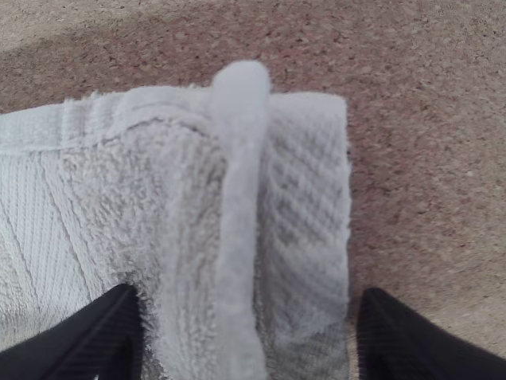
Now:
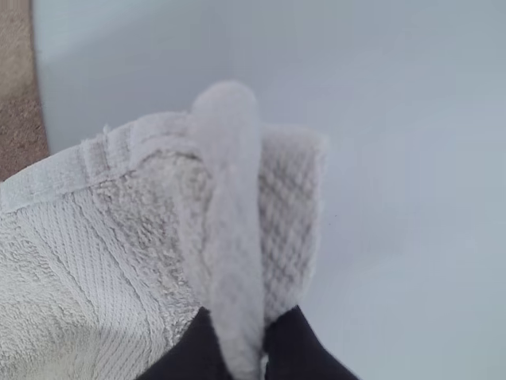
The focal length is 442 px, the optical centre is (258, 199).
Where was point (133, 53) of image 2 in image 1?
out of view
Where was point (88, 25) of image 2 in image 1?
out of view
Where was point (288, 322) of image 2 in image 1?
on the gripper
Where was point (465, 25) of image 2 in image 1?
out of view
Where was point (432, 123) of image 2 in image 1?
out of view
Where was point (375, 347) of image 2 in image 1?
out of view
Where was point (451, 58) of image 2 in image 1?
out of view
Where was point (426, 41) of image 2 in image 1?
out of view
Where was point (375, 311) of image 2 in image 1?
out of view
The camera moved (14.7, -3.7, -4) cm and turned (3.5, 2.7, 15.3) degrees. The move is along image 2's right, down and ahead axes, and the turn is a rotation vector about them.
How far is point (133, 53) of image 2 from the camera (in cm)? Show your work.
Match in image 1: out of view, so can't triangulate
Estimated depth ≈ 13.5 cm
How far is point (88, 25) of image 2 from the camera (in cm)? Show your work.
Match in image 1: out of view, so can't triangulate
Estimated depth ≈ 13.4 cm
